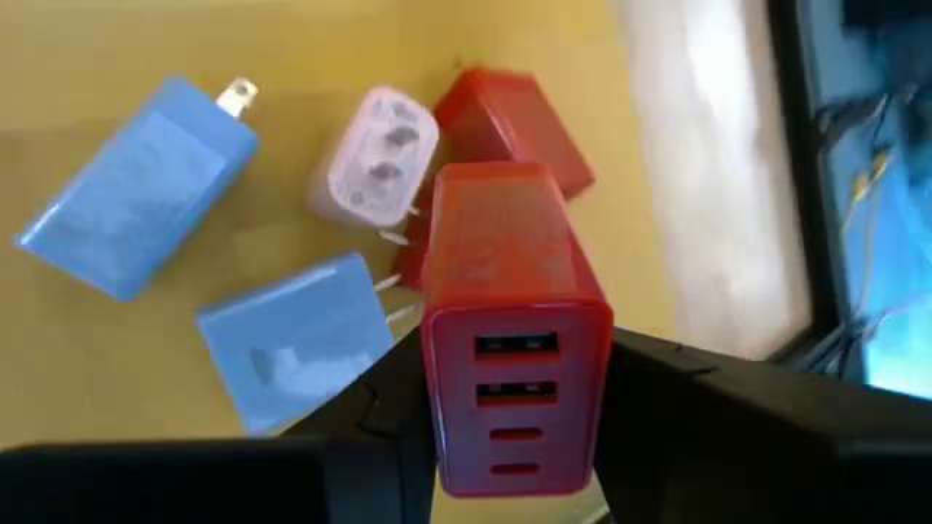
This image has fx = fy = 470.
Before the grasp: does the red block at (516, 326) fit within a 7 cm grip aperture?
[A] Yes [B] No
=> A
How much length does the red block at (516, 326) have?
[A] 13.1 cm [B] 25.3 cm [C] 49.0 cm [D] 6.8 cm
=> D
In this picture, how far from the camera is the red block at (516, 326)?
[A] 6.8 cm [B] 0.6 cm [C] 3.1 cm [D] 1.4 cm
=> A
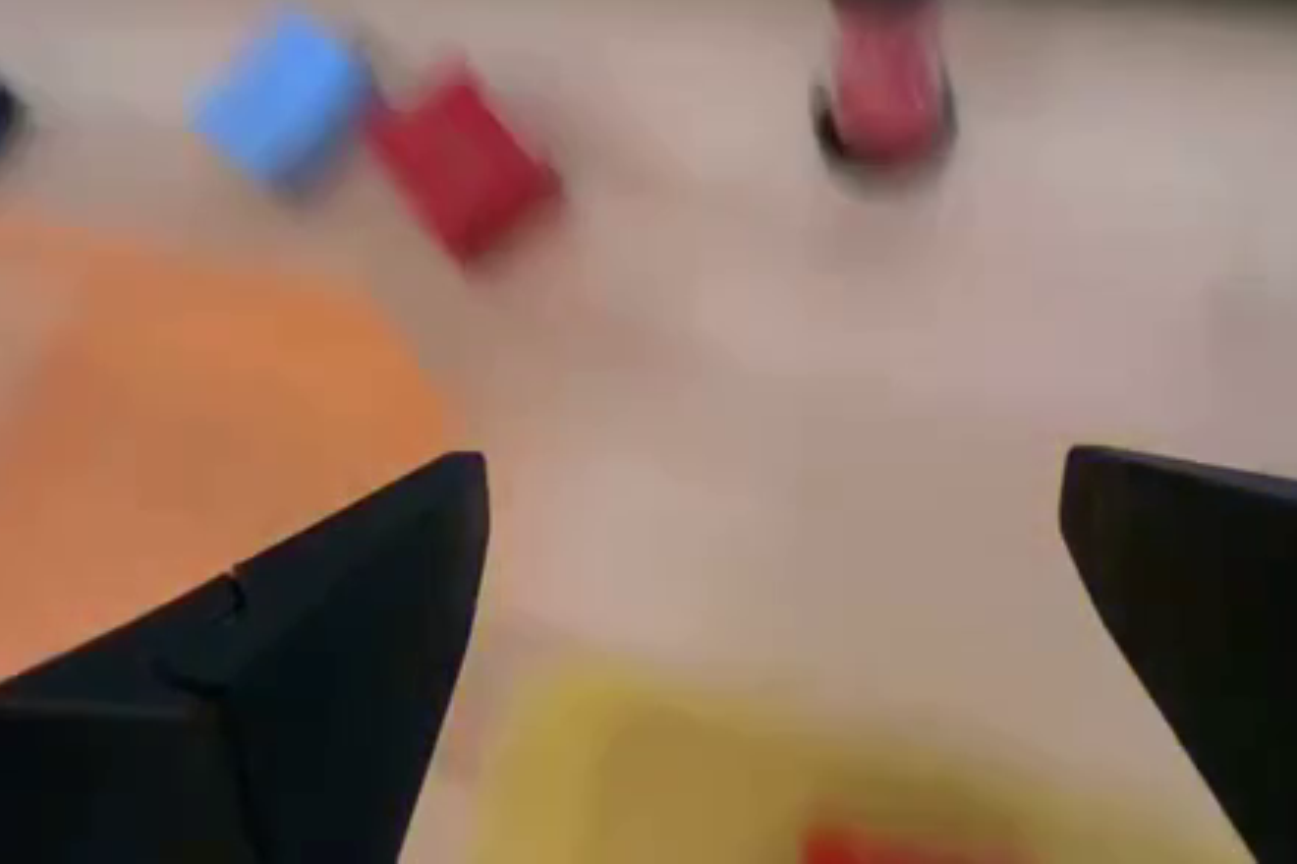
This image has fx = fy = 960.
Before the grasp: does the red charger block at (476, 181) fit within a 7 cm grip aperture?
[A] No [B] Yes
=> B
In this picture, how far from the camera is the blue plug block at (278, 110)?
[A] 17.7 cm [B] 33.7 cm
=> B
